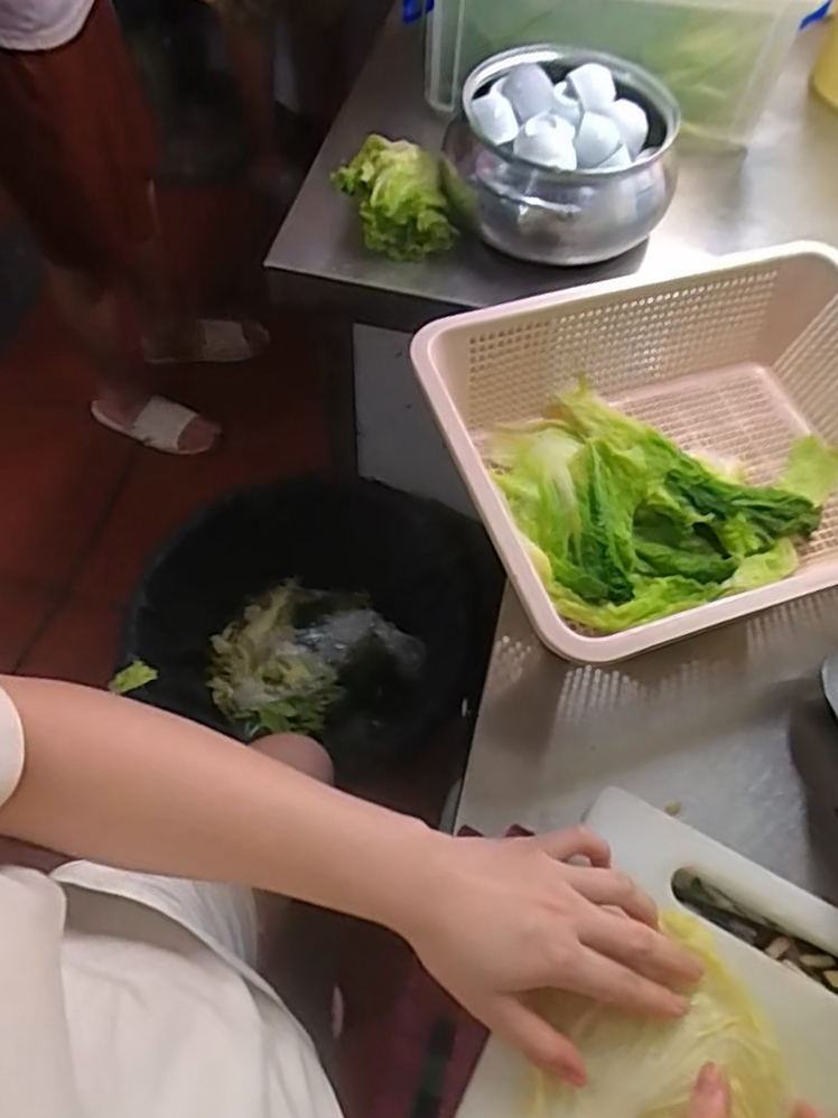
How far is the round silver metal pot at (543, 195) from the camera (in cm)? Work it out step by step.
Edges: (442, 154), (676, 154)
True size ~ 20.9 cm
Size in pixels = 676 - 442 = 234 px
Focal length ~ 760 px
Depth = focal length * true size / size in pixels = 760 * 20.9 / 234 = 67.9 cm
